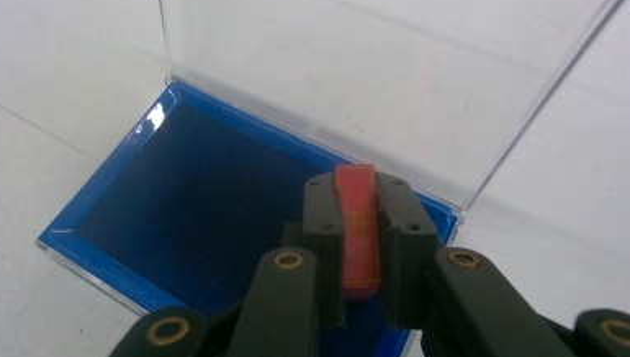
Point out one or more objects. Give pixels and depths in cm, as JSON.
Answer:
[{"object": "small red stamp", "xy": [357, 230], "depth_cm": 9.5}]

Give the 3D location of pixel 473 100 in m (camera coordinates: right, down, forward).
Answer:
(0.077, -0.037, 0.170)

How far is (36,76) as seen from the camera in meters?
0.184

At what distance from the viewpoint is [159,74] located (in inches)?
7.18

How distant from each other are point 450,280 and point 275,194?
85 mm

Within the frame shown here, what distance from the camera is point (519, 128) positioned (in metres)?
0.163

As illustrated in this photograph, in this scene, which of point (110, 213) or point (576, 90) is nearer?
point (110, 213)

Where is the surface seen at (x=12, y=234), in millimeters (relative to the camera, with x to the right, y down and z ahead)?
(-126, 24, 150)

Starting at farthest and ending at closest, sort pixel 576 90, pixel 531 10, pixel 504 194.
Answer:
pixel 531 10
pixel 576 90
pixel 504 194

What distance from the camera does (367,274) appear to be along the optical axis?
0.089 meters

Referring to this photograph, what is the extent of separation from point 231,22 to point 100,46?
7.0cm

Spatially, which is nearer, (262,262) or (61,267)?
(262,262)

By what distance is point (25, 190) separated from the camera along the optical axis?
0.517ft

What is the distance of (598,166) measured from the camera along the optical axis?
0.154 metres

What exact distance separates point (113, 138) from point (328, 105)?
0.102 m

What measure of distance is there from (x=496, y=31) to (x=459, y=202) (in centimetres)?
10.2

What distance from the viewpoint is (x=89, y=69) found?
0.608 ft

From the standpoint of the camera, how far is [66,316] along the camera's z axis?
0.135 metres
